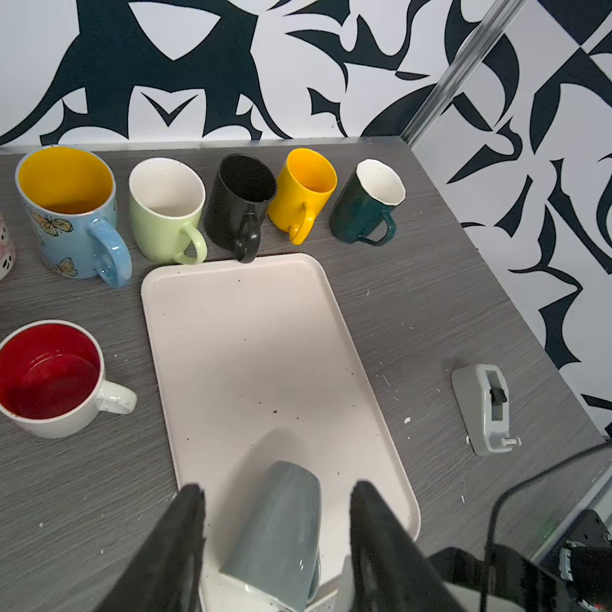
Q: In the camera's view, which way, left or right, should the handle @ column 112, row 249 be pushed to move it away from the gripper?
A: Left.
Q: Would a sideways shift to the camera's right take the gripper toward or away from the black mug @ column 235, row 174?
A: Away from.
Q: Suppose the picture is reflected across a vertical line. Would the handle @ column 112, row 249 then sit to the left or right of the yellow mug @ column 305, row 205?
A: Right.
